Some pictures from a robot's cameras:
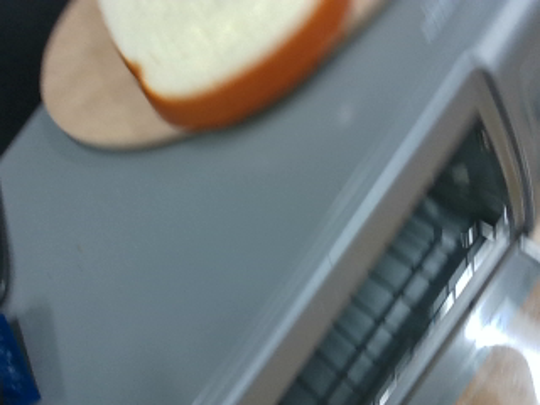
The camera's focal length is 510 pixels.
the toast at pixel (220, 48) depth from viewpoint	196 mm.
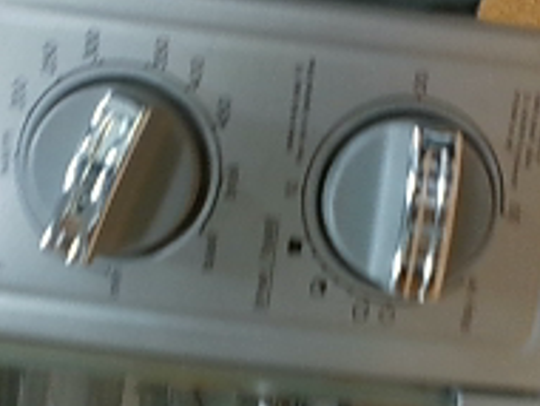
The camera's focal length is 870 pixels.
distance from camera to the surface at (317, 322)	189 mm.
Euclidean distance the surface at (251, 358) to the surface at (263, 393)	11 mm.
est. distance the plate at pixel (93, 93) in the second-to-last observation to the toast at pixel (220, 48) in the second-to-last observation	83 mm.
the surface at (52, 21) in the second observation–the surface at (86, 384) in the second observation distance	82 mm.
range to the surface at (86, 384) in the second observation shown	200 mm.
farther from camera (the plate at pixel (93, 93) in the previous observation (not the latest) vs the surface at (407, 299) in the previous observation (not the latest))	The surface at (407, 299) in the previous observation (not the latest).
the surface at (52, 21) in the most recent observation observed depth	181 mm.
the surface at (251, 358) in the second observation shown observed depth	190 mm.
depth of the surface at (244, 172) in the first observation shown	221 mm.
